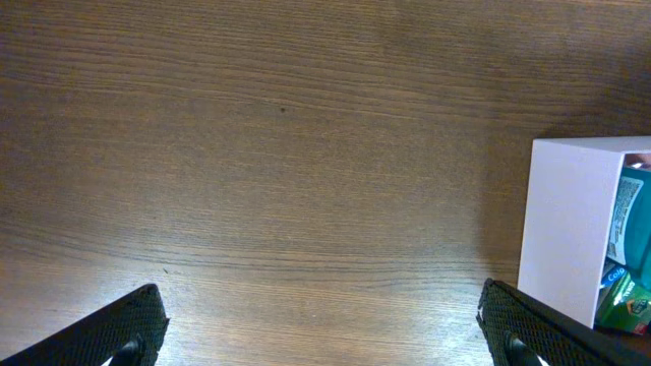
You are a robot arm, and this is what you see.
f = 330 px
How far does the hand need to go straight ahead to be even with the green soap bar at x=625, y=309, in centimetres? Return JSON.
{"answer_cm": 14.8}
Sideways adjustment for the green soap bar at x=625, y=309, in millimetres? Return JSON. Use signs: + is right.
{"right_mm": 273}
